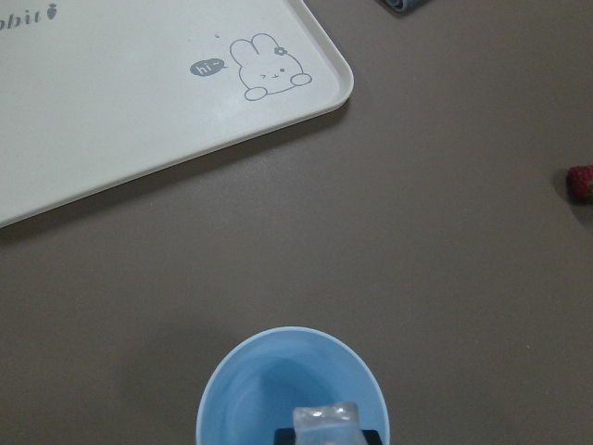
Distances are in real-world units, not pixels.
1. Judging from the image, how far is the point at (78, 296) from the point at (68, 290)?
About 0.7 centimetres.
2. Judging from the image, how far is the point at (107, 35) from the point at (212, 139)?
About 12.7 centimetres.
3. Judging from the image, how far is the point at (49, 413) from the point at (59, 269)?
About 8.1 centimetres.
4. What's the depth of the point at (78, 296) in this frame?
Its depth is about 25.6 centimetres.
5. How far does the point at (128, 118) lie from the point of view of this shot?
Maybe 31.2 centimetres.
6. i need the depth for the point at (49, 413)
22.9 centimetres from the camera.
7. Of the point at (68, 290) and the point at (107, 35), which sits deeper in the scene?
The point at (107, 35) lies farther out.
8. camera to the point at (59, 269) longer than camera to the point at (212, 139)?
No
